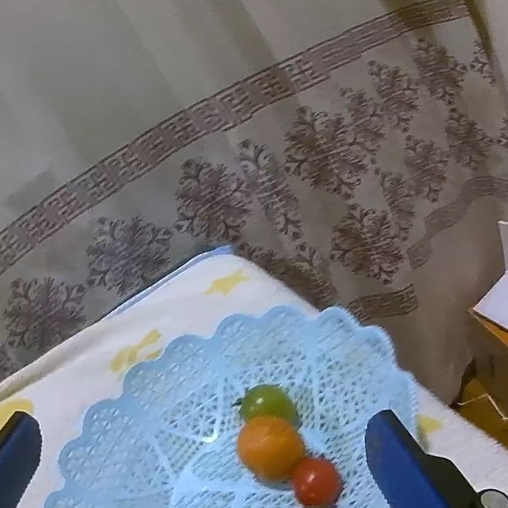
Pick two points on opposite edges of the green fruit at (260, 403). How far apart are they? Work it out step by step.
Real size ≈ 3.5 cm
Endpoints: (240, 401), (296, 407)
Size in pixels = sqrt((296 - 240)^2 + (407 - 401)^2) = 56 px
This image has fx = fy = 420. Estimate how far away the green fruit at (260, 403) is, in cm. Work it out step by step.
Distance = focal length * real size / size in pixels = 420 * 3.5 / 56 = 26.2 cm
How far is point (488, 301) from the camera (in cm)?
77.0
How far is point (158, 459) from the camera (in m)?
0.27
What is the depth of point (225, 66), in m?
0.47
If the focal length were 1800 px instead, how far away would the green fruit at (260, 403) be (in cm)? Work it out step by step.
Distance = focal length * real size / size in pixels = 1800 * 3.5 / 56 = 112.5 cm
